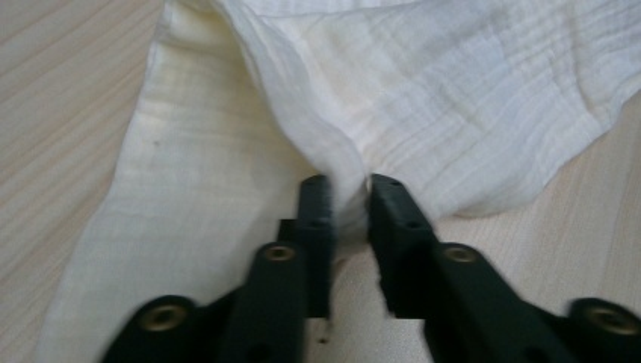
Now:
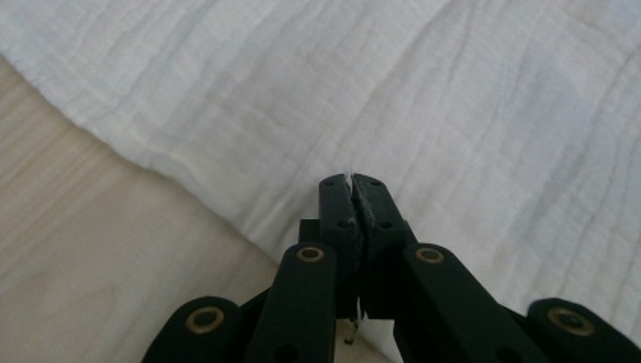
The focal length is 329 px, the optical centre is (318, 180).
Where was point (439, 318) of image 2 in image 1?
on the gripper
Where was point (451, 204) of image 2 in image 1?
hidden
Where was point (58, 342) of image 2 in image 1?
out of view
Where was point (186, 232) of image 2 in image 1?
hidden
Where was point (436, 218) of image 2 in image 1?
hidden
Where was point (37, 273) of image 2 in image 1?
out of view
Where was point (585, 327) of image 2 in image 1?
on the gripper
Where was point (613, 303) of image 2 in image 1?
out of view
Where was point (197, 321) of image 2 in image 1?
on the gripper
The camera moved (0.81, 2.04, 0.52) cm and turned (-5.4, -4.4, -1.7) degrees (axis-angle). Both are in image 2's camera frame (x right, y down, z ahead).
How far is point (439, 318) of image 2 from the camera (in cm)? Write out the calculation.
Match in image 1: it moves with the camera, so can't triangulate
Depth by eye ≈ 5.5 cm
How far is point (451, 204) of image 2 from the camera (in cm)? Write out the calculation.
Match in image 1: hidden, so can't triangulate
Depth by eye ≈ 11.7 cm
